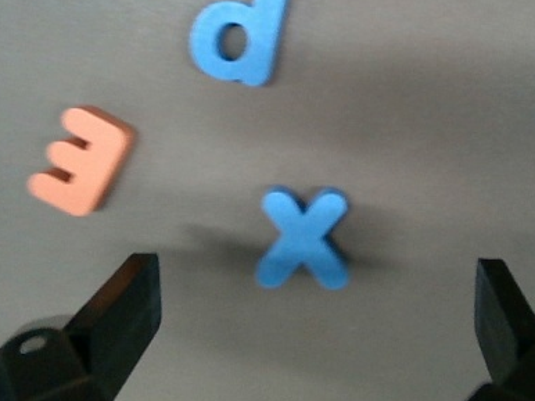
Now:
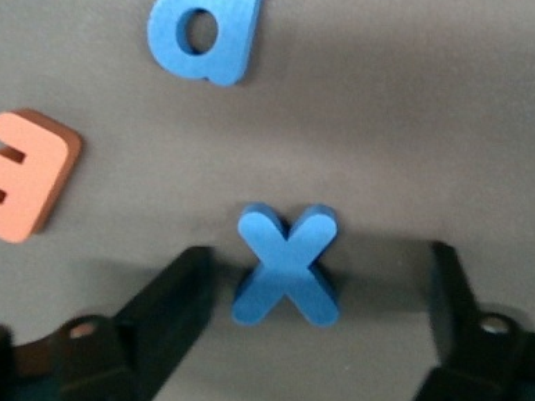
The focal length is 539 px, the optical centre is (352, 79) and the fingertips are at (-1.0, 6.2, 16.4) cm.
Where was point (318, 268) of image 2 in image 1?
[329, 239]
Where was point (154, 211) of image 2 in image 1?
[192, 192]
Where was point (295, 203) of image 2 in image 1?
[311, 185]
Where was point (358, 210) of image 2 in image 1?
[365, 191]
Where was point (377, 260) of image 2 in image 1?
[381, 233]
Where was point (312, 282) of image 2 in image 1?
[324, 251]
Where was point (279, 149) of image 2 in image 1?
[297, 140]
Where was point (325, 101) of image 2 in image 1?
[336, 100]
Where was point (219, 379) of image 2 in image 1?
[243, 337]
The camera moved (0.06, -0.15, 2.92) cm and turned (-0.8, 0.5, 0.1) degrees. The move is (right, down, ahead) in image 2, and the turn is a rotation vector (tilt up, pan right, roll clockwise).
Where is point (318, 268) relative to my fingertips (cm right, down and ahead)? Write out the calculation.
Same point in image 1: (329, 239)
Lens distortion: small
With the camera's turn undone = (329, 239) rotated by (0.8, -0.5, -0.1) degrees = (325, 231)
Parallax in y = 231 - 268 = -37 px
Pixels from centre = 231 - 79 = 152 px
Depth = (focal length * move down - pixels from centre * move ahead) / parallax = (539 * (-0.15) - 152 * 2.92) / (-37) = (-80.85 - 443.84) / (-37) = -524.69 / (-37) = 14.2 cm
Right of the camera = (x - centre x) * depth / focal length = (318 - 352) * 14.2 / 539 = -0.9 cm
Down from the camera = (y - centre y) * depth / focal length = (268 - 79) * 14.2 / 539 = 5.0 cm
From the fingertips = (right, down, depth) - fingertips = (-0.9, 5.0, 14.2) - (-1.0, 6.2, 16.4) = (0.1, -1.2, -2.2) cm
Between the fingers? maybe
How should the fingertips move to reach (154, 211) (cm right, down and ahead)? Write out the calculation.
Same point in image 1: (192, 192)
Lens distortion: small
With the camera's turn undone = (192, 192) rotated by (0.8, -0.5, -0.1) degrees = (188, 185)
Parallax in x = 188 - 154 = 34 px
Pixels from centre = 188 - 352 = -164 px
Depth = (focal length * move right - pixels from centre * move ahead) / parallax = (539 * 0.06 - (-164) * 2.92) / 34 = (32.34 - (-478.88)) / 34 = 511.22 / 34 = 15.0 cm
Right of the camera = (x - centre x) * depth / focal length = (154 - 352) * 15.0 / 539 = -5.5 cm
Down from the camera = (y - centre y) * depth / focal length = (211 - 79) * 15.0 / 539 = 3.7 cm
From the fingertips = (right, down, depth) - fingertips = (-5.5, 3.7, 15.0) - (-1.0, 6.2, 16.4) = (-4.5, -2.5, -1.4) cm
Between the fingers? no
